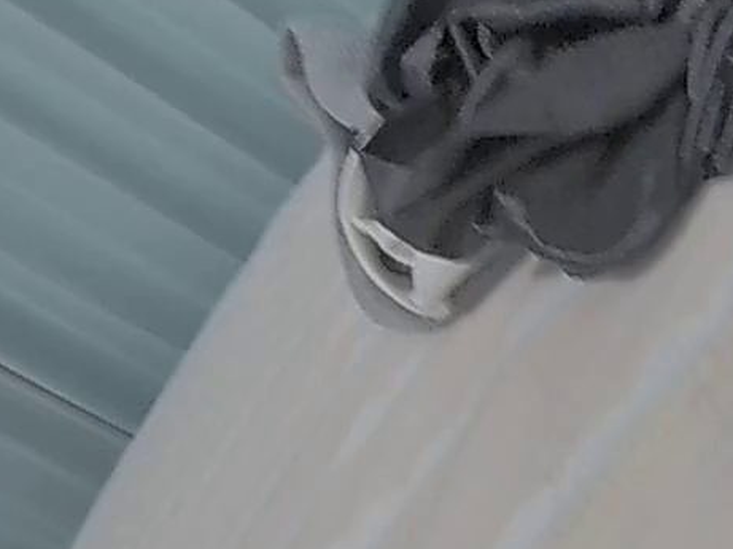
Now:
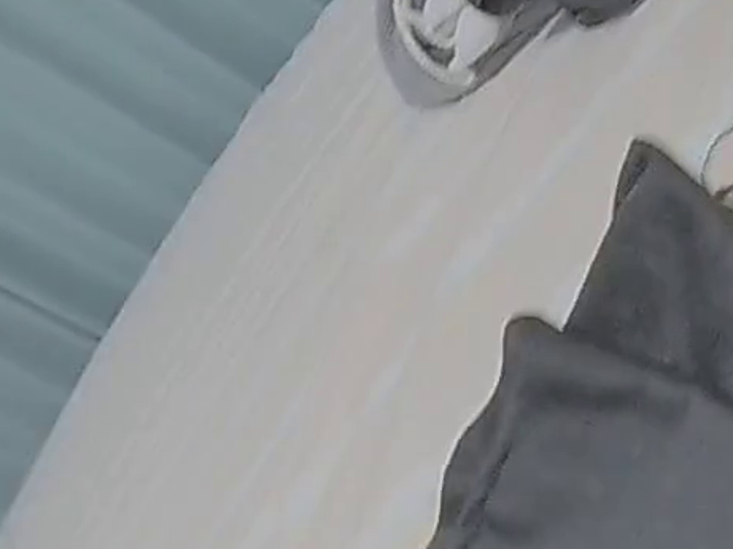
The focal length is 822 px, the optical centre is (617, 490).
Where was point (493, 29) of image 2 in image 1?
[457, 267]
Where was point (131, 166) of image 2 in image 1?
[156, 256]
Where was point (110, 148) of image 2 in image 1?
[132, 238]
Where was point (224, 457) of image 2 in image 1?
out of view
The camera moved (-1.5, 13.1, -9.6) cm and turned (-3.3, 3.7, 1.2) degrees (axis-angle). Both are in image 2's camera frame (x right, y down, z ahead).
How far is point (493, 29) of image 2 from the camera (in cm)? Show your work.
Same point in image 1: (457, 267)
Lens distortion: too large to triangulate
Depth ~ 38.0 cm
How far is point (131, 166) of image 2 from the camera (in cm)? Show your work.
Same point in image 1: (156, 256)
Lens distortion: too large to triangulate
Depth ~ 135.9 cm
